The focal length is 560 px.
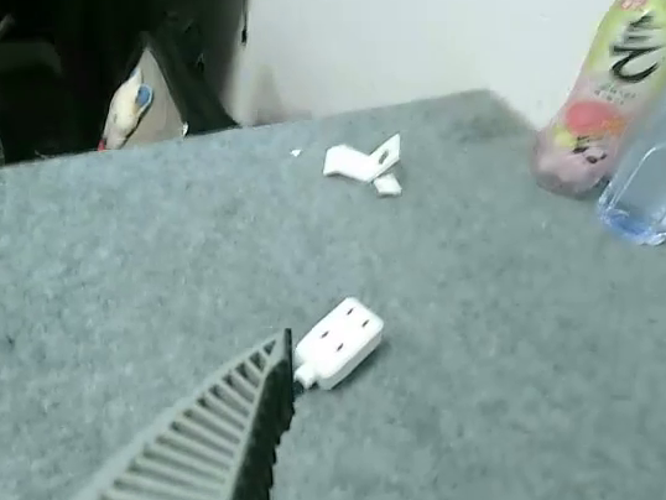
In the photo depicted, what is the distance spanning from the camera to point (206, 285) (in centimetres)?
36.4

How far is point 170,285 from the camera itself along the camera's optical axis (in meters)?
0.36

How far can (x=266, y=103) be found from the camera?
3.485ft

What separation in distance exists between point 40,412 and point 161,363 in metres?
0.06

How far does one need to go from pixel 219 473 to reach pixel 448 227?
37.9 cm

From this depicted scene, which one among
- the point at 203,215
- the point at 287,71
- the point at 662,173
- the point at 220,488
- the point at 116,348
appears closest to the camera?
the point at 220,488

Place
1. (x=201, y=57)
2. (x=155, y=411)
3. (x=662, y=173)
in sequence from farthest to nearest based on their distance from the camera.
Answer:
(x=201, y=57), (x=662, y=173), (x=155, y=411)

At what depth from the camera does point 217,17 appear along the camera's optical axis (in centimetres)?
113.0

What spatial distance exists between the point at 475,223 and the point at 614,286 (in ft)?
0.38

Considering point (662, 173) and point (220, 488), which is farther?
point (662, 173)

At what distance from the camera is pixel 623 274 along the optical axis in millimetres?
433

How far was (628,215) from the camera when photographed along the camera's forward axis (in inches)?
18.61

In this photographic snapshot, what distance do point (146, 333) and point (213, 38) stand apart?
98.6 centimetres

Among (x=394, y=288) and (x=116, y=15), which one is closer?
(x=394, y=288)

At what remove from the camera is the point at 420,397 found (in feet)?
1.06

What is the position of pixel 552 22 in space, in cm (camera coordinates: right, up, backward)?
(21.3, 22.0, -53.8)

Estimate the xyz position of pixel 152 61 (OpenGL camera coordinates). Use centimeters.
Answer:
(-28.0, 29.4, -88.0)

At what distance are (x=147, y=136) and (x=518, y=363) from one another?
71.3 cm

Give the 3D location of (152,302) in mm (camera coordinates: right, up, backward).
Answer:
(-111, -32, -347)

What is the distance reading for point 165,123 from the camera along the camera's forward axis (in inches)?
32.84

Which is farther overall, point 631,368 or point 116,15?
point 116,15

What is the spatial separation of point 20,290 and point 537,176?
1.386 feet

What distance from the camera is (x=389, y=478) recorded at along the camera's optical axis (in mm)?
287
